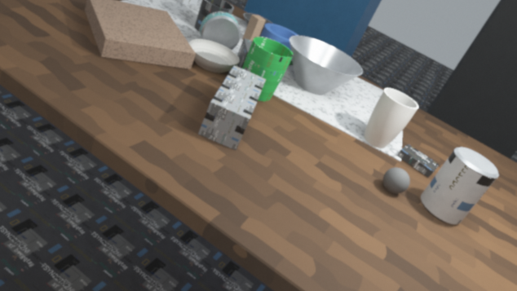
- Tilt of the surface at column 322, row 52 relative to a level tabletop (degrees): 58 degrees
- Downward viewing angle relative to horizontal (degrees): 30 degrees
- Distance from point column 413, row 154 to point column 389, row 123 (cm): 9.0 centimeters
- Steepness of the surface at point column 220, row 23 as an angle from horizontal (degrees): 89 degrees
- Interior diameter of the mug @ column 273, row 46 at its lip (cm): 7.5 centimeters
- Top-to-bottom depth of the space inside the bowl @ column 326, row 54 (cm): 7.5 centimeters
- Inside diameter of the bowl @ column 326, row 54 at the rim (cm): 17.2 centimeters
